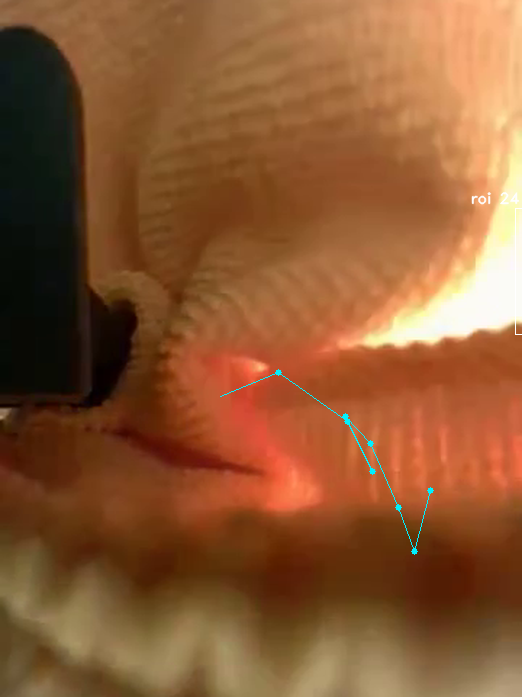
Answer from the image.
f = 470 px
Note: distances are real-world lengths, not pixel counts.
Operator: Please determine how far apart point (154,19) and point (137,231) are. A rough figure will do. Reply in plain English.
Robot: Point (154,19) and point (137,231) are 4cm apart.
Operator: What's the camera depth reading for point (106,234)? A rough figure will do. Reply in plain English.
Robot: The estimated depth of point (106,234) from the camera is 9cm.
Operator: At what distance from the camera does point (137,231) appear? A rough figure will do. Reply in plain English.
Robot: The range from the camera to point (137,231) is 9cm.
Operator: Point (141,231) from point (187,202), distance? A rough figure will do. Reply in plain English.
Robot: The distance separating point (141,231) and point (187,202) is roughly 1cm.
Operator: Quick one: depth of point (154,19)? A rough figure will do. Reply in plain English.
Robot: The camera sees point (154,19) at a depth of 10cm.
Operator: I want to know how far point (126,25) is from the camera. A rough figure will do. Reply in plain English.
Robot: From the lens, point (126,25) is about 10cm away.
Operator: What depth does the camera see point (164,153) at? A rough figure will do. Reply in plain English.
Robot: Relative to the camera, point (164,153) sits at a depth of 10cm.
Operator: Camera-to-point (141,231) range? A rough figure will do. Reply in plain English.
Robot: The depth of point (141,231) is 9cm.
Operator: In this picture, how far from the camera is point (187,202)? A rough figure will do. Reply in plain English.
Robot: The photo places point (187,202) at a depth of 9cm.
